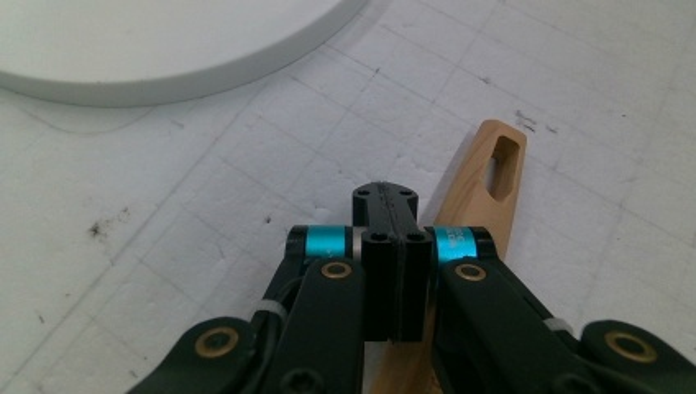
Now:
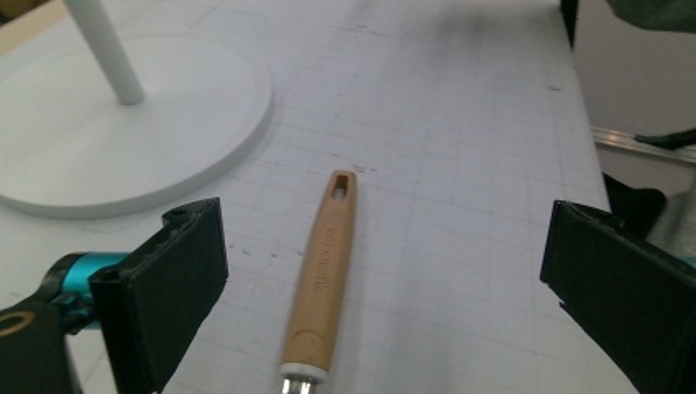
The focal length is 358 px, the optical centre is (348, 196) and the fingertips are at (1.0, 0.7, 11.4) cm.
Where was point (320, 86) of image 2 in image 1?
out of view
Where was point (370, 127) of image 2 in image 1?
[562, 38]
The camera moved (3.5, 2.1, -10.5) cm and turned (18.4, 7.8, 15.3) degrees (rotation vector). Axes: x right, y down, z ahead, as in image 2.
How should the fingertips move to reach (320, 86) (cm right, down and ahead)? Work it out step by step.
Same point in image 1: out of view, so can't triangulate
Estimated depth ≈ 30.3 cm
Right of the camera = (x - centre x) * depth / focal length = (320 - 348) * 30.3 / 358 = -2.4 cm
Down from the camera = (y - centre y) * depth / focal length = (86 - 196) * 30.3 / 358 = -9.3 cm
From the fingertips = (right, down, depth) - fingertips = (-2.4, -9.3, 30.3) - (1.0, 0.7, 11.4) = (-3.4, -10.0, 18.9) cm
Would the fingertips close on that exact spot? no
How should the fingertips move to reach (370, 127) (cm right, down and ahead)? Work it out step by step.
Same point in image 1: (562, 38)
Lens distortion: small
With the camera's turn undone = (562, 38) rotated by (-18.4, -7.8, -15.3) degrees = (457, 130)
Parallax in x = 457 - 370 = 87 px
Pixels from centre = 457 - 348 = 109 px
Depth = (focal length * move right - pixels from centre * move ahead) / parallax = (358 * 3.5 - 109 * (-10.5)) / 87 = (1253 - (-1144.5)) / 87 = 2397.5 / 87 = 27.6 cm
Right of the camera = (x - centre x) * depth / focal length = (370 - 348) * 27.6 / 358 = 1.7 cm
Down from the camera = (y - centre y) * depth / focal length = (127 - 196) * 27.6 / 358 = -5.3 cm
From the fingertips = (right, down, depth) - fingertips = (1.7, -5.3, 27.6) - (1.0, 0.7, 11.4) = (0.7, -6.0, 16.2) cm
Would the fingertips close on that exact spot? no
